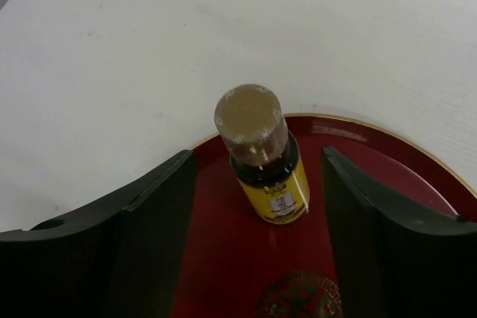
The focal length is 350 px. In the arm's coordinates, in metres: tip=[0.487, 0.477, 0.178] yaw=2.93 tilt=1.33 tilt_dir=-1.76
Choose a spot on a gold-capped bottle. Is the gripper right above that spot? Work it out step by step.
Gold-capped bottle: pixel (266, 163)
Going straight down, the gripper lands at: (257, 156)
Offset right in the image ≈ 0.002 m
Offset up in the image ≈ 0.001 m
Image right, in the arm's axes = (cos(yaw), sin(yaw)) = (cos(2.93), sin(2.93)) = (-0.978, 0.210)
Image up, in the arm's axes = (-sin(yaw), cos(yaw)) = (-0.210, -0.978)
Move = offset right × image right + offset up × image up = 0.002 × (-0.978, 0.210) + 0.001 × (-0.210, -0.978) = (-0.002, -0.001) m
New position = tip + move = (0.487, 0.477) + (-0.002, -0.001) = (0.485, 0.476) m
Distance to move = √((-0.002)² + (-0.001)²) = 0.002 m
Lined up (within 0.02 m)? 0.002 < 0.02, so yes
